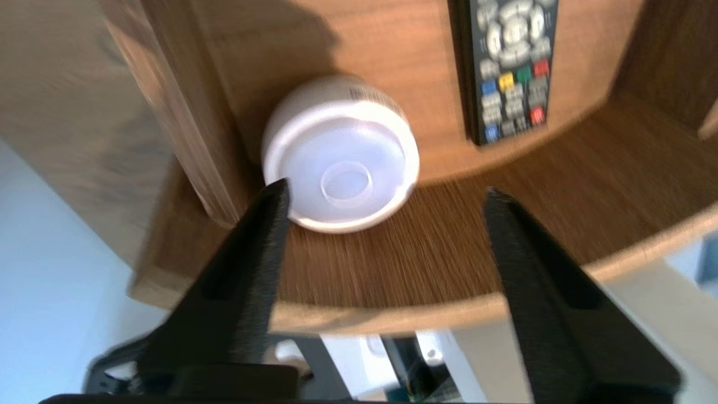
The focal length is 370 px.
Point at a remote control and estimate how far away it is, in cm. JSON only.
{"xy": [507, 31], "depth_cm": 19.1}
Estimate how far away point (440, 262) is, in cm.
21.4
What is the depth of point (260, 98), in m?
0.208
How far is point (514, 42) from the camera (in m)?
0.195
